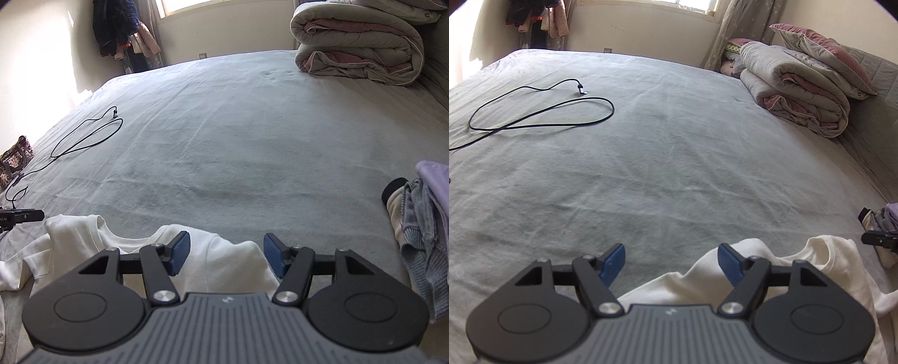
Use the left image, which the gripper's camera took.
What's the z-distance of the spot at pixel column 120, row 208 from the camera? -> Looks like 300mm.
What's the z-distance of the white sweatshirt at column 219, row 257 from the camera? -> Looks like 178mm.
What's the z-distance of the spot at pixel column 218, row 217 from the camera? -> Looks like 254mm.
